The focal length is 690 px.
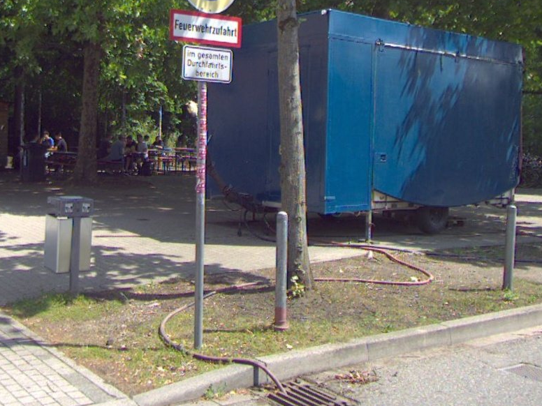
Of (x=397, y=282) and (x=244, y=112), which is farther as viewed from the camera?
(x=244, y=112)

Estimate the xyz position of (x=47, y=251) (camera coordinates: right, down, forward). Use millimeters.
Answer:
(-2586, 561, 7750)

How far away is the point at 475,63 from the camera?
38.0 feet

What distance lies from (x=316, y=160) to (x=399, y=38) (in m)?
2.32

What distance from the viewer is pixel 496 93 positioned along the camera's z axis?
39.1ft

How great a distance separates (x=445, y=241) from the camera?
1014cm

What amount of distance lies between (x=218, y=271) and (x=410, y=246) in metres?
3.17

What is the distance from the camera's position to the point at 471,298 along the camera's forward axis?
6.92m

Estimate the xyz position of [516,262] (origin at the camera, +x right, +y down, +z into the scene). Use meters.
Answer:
(2.86, 0.66, 9.14)

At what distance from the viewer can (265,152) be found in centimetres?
996

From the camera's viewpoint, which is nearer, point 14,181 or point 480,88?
point 480,88

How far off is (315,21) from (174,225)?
3353mm

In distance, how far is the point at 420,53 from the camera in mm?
10522

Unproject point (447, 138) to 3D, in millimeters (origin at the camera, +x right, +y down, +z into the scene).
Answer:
(2603, -959, 11214)

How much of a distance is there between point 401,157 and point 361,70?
4.86 ft

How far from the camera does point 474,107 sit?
11.6 m

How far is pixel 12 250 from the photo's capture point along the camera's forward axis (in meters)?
7.55

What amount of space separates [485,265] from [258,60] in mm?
3938

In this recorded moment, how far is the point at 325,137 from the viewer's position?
30.7 ft

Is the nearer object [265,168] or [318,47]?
[318,47]

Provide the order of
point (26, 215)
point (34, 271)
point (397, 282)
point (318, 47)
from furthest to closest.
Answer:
point (26, 215) → point (318, 47) → point (397, 282) → point (34, 271)

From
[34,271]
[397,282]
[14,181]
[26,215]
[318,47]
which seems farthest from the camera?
[14,181]

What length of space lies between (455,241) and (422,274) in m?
2.68
